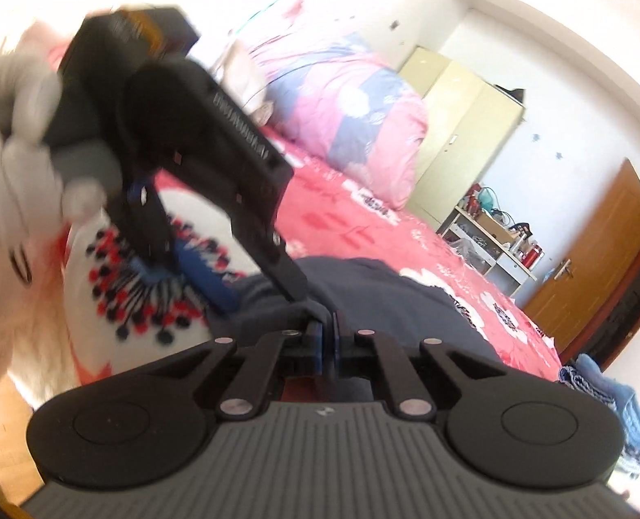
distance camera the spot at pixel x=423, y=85 201 centimeters.
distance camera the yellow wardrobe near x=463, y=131 197 centimeters.
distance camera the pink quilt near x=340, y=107 89 centimeters.
